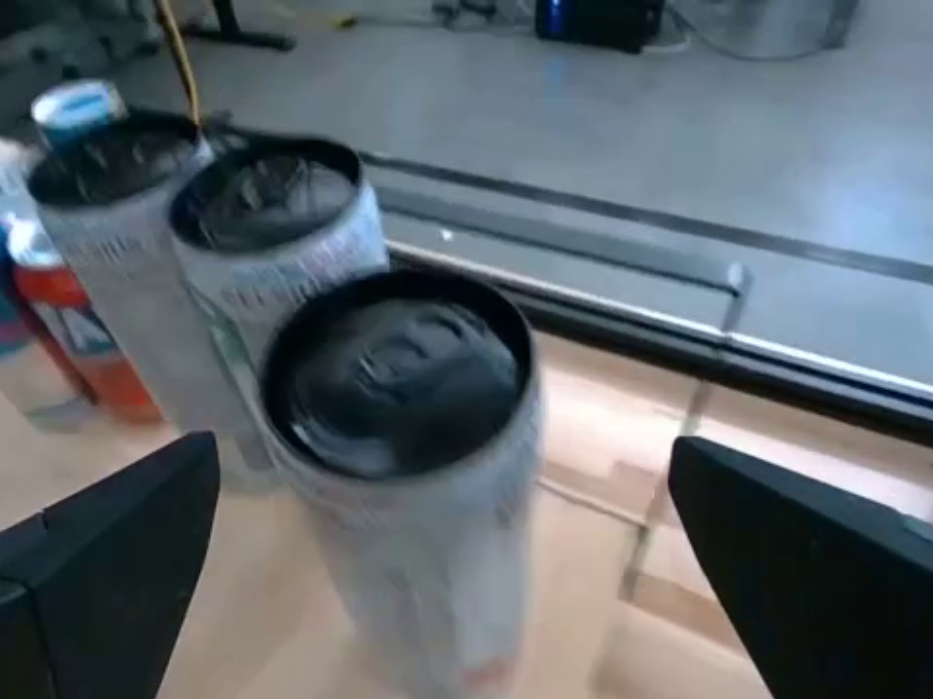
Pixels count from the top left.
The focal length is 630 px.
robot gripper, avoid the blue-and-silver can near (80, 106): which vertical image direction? down
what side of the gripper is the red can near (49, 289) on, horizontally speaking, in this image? left
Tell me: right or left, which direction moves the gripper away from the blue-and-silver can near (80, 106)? right
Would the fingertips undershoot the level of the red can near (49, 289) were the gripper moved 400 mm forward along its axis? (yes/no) no
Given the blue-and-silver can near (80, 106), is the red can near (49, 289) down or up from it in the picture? down
